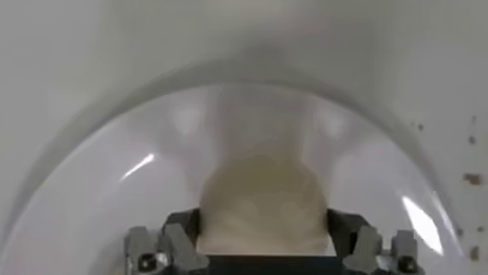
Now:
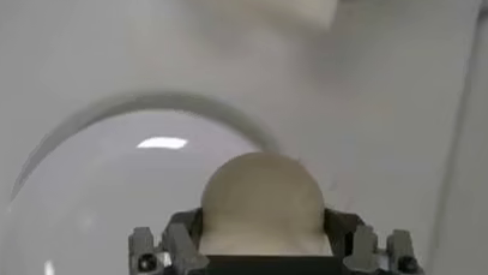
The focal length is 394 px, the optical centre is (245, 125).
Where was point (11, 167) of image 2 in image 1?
out of view
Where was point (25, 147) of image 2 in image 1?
[2, 204]
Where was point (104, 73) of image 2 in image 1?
[83, 74]
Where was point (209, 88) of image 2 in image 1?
[232, 56]
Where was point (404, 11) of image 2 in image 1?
out of view
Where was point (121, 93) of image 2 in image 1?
[113, 94]
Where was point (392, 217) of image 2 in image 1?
out of view
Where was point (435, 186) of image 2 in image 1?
out of view
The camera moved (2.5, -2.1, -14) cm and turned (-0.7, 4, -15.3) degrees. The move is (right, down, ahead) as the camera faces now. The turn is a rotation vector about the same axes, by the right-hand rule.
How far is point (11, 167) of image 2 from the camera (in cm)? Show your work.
Same point in image 1: out of view, so can't triangulate
Depth by eye ≈ 41.3 cm
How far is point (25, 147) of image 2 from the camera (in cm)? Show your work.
Same point in image 1: (2, 204)
Lens distortion: small
Without the rotation = (2, 204) rotated by (0.7, -4, 15.3) degrees = (-50, 129)
Parallax in x = -50 − 25 = -75 px
Pixels from centre = -50 − 245 = -295 px
Depth = (focal length × move right − pixels from centre × move ahead) ÷ parallax = (394 × 2.5 − (-295) × (-14)) ÷ (-75) = (985 − 4130) ÷ (-75) = -3145 ÷ (-75) = 41.9 cm
